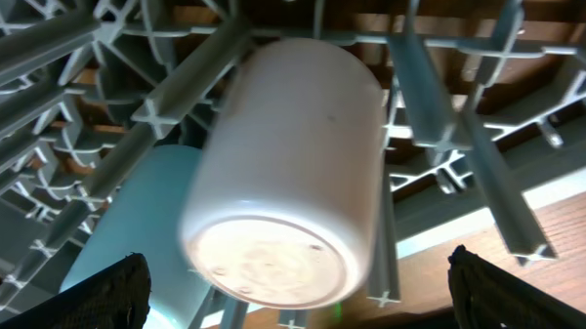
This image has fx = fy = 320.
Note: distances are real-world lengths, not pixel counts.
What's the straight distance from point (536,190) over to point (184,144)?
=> ~19 centimeters
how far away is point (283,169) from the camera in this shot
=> ~9 centimeters
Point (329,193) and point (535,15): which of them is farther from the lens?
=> Point (535,15)
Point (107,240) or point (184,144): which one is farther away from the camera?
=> Point (184,144)
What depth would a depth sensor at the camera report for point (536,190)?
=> ~16 centimeters
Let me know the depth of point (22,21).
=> ~15 centimeters
